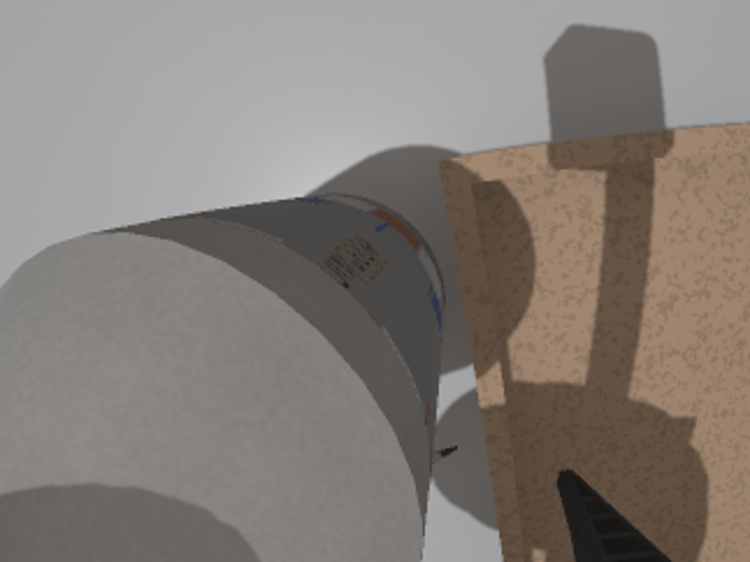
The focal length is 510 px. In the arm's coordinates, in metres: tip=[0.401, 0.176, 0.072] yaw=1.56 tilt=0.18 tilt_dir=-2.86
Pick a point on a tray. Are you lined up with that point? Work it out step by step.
Tray: at (700, 356)
Going straight down, the gripper lands at: (429, 438)
Gap right in the picture ≈ 0.093 m
Gap up in the picture ≈ 0.033 m
Picture right, in the arm's axes = (cos(yaw), sin(yaw)) = (cos(1.56), sin(1.56)) = (0.011, 1.000)
Picture up, in the arm's axes = (-sin(yaw), cos(yaw)) = (-1.000, 0.011)
Move = gap right * picture right + gap up * picture up = 0.093 * (0.011, 1.000) + 0.033 * (-1.000, 0.011) = (-0.032, 0.093) m
New position = tip + move = (0.401, 0.176) + (-0.032, 0.093) = (0.369, 0.269) m
Length of the move = sqrt((-0.032)^2 + 0.093^2) = 0.098 m
Lined up (within 0.02 m)? 0.098 >= 0.02, so no
